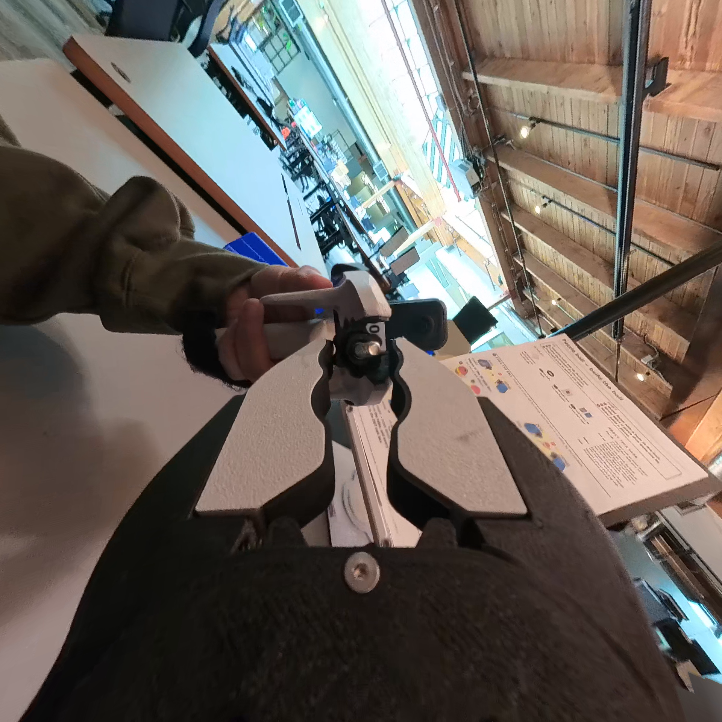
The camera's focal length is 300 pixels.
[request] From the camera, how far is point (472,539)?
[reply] 62 millimeters
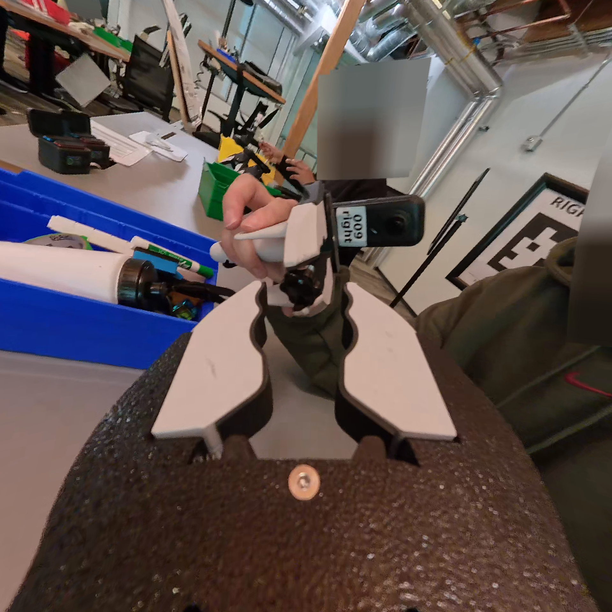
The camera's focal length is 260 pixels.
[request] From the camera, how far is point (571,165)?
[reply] 2265 millimeters
